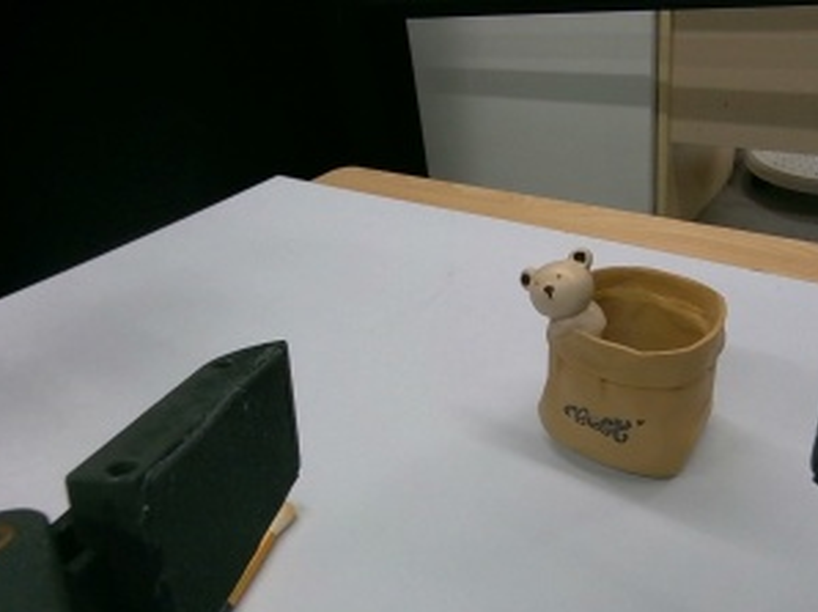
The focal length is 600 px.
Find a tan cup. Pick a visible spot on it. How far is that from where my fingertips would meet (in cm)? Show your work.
Where the fingertips would meet: pixel (548, 363), depth ≈ 11.2 cm
Tan cup: pixel (624, 404), depth ≈ 25.7 cm
Forward = object depth - fingertip depth = 25.7 - 11.2 = 14.5 cm
Right of the fingertips ≈ 4.4 cm
Down from the fingertips ≈ 2.6 cm
Total distance = sqrt(forward^2 + right^2 + down^2) = sqrt(14.5^2 + 4.4^2 + 2.6^2) = 15.4 cm
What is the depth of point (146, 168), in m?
1.230
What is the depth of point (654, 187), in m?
1.589
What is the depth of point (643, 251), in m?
0.464
